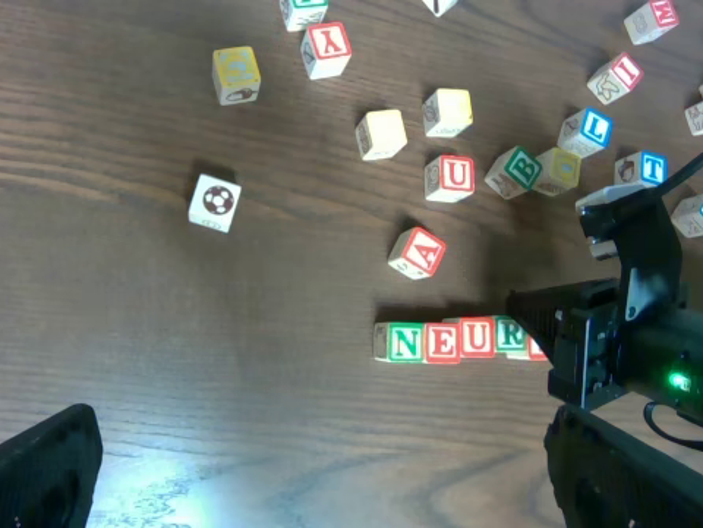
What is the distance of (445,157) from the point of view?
0.397 metres

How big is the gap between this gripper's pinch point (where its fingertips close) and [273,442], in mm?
278

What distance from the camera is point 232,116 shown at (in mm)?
377

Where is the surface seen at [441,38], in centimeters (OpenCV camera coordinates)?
(8.3, -21.0, 44.9)

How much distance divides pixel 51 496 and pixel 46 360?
0.914 ft

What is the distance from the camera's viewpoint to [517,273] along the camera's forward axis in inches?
17.18

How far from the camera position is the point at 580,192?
471 millimetres

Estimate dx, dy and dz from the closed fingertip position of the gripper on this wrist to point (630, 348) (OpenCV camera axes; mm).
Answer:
(171, 16, 195)

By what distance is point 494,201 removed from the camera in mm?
440

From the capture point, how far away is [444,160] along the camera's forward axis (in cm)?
39.5

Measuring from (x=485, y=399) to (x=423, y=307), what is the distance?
0.309 ft

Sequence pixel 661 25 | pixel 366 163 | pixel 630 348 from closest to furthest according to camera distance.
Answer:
pixel 630 348 < pixel 366 163 < pixel 661 25

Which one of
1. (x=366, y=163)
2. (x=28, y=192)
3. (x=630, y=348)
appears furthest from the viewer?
(x=366, y=163)

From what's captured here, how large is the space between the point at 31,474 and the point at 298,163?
0.335 m

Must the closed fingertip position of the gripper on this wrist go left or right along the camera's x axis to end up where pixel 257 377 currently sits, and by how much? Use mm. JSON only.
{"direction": "left", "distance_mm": 64}

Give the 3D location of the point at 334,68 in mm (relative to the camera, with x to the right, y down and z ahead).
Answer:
(-14, -162, 393)

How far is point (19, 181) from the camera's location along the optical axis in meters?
0.321

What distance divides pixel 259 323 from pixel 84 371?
0.416 ft

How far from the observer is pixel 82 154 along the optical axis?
0.337 meters

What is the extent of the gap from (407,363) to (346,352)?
2.09 inches

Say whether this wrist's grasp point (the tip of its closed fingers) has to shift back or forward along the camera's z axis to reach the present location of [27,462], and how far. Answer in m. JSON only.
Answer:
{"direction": "back", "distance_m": 0.022}

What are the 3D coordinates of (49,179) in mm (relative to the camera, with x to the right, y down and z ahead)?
(-218, -61, 328)

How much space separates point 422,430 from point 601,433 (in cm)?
32.6

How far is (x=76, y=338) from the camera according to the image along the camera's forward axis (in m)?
0.319

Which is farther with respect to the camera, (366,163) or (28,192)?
(366,163)

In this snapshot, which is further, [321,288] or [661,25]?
[661,25]

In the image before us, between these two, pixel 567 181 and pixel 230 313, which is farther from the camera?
pixel 567 181
